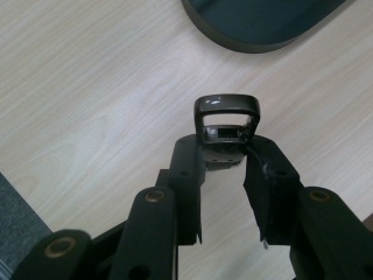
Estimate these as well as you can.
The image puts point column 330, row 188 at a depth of 257 mm.
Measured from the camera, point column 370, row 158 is 256 mm away.
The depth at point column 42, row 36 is 251 mm.
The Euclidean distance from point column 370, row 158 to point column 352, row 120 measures 44 mm.
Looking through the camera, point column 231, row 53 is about 251 mm away.
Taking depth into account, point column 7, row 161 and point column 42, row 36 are 127 mm apart.
